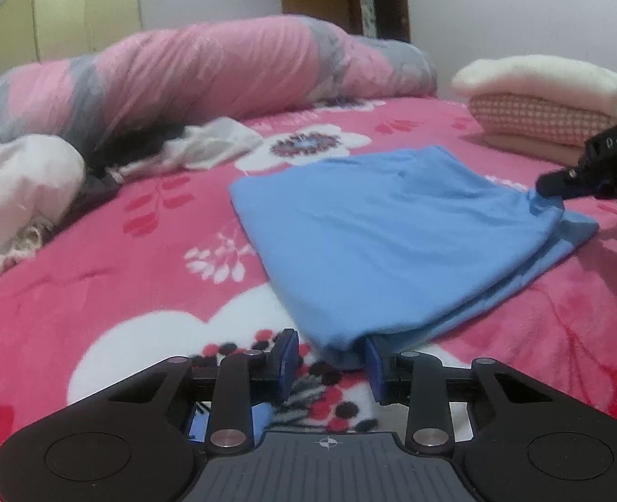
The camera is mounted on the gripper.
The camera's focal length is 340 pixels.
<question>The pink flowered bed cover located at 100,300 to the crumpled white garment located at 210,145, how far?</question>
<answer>38.2 centimeters.</answer>
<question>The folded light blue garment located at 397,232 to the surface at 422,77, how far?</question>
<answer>102.0 centimeters.</answer>
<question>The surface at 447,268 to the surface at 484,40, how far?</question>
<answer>177.4 centimeters.</answer>
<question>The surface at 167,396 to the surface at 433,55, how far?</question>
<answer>218.8 centimeters.</answer>
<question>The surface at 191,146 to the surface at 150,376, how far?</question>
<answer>53.6 centimeters.</answer>
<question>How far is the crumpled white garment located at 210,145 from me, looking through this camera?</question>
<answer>55.9 centimeters.</answer>
